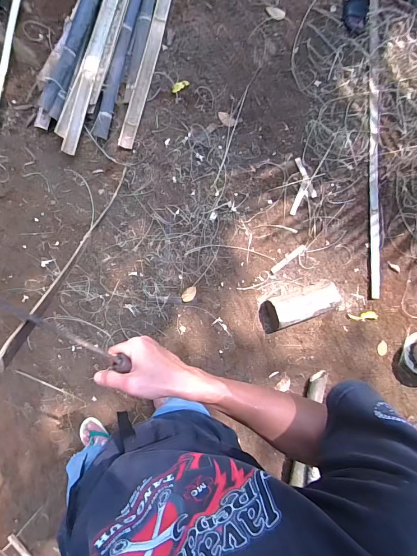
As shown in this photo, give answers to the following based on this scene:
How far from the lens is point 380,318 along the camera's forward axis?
1.596 meters

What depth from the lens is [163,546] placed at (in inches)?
11.53

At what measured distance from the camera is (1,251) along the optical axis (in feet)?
4.584

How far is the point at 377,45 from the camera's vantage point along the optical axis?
1901 mm

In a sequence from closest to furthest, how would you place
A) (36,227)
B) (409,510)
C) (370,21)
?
(409,510) → (36,227) → (370,21)

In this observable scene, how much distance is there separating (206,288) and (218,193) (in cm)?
45.0

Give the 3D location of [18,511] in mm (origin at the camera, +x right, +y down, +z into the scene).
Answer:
(-776, 954, 1211)

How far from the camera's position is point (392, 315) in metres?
1.605

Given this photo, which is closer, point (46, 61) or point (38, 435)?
point (38, 435)

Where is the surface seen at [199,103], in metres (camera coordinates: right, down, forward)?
(-0.055, -0.816, 1.661)

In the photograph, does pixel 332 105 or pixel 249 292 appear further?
pixel 332 105

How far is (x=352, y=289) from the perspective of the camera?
1.608 metres

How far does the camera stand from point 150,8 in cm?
165.7

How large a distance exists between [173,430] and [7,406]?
111.9 cm

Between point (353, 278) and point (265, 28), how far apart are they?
1.289 m

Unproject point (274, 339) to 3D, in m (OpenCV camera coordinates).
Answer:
(0.288, 0.287, 1.522)

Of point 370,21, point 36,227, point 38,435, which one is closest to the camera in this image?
point 38,435

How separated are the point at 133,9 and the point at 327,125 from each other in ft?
3.459

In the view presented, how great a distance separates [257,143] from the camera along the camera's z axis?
169.1 centimetres

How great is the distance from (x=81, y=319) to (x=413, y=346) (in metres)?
1.457

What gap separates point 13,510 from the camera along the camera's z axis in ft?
3.967

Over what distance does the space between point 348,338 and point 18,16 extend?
212.8cm
